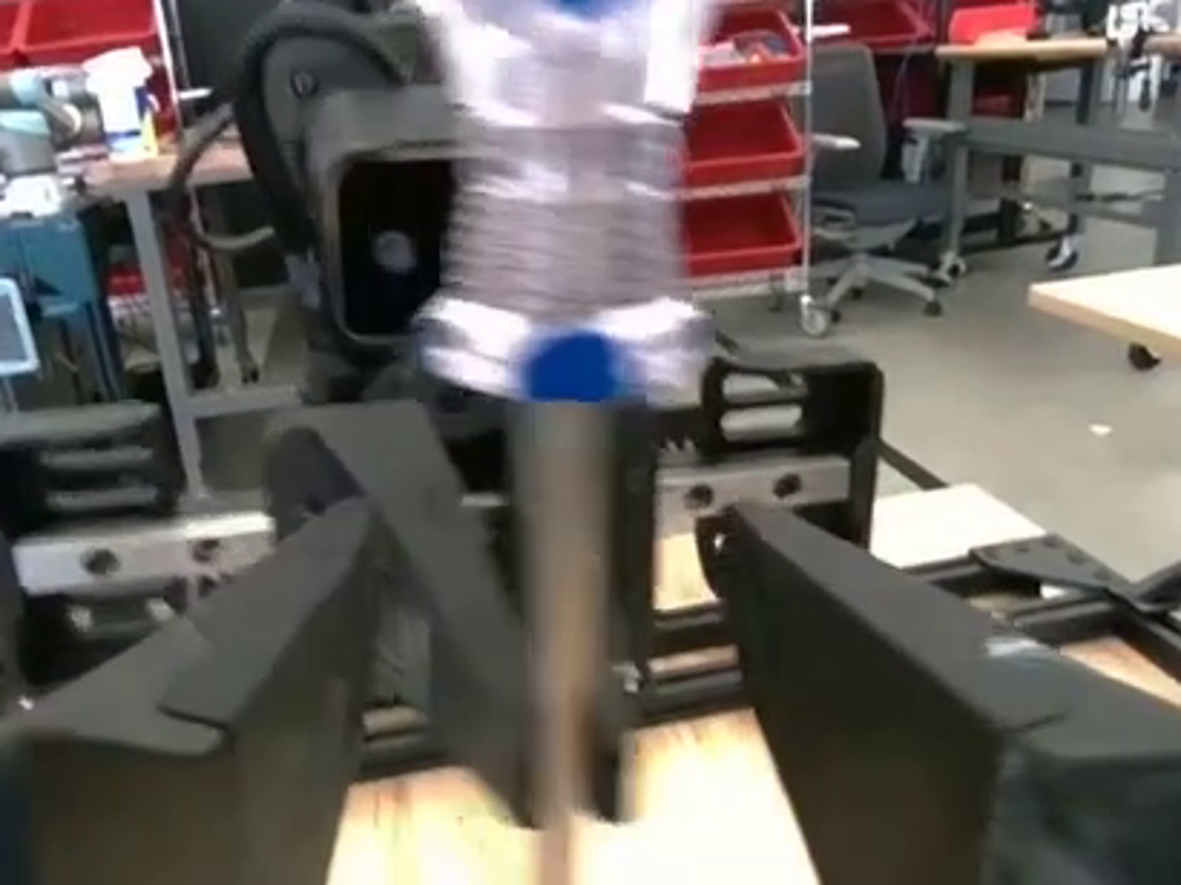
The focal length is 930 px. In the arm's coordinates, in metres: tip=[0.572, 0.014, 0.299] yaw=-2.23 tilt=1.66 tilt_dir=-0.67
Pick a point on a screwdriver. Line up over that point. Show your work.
Screwdriver: at (550, 196)
Where the gripper would land: (575, 669)
Gap right in the image ≈ 0.003 m
Gap up in the image ≈ -0.018 m, ignoring height (the point only appears above the landing spot because of the viewpoint)
Image right, in the arm's axes = (cos(yaw), sin(yaw)) = (cos(-2.23), sin(-2.23)) = (-0.612, -0.790)
Image up, in the arm's axes = (-sin(yaw), cos(yaw)) = (0.790, -0.612)
Move = gap right * image right + gap up * image up = 0.003 * (-0.612, -0.790) + (-0.018) * (0.790, -0.612) = (-0.016, 0.009) m
New position = tip + move = (0.572, 0.014) + (-0.016, 0.009) = (0.556, 0.023) m
Distance to move = sqrt((-0.016)^2 + 0.009^2) = 0.018 m
Lined up already (within 0.02 m)? 0.018 < 0.02, so yes
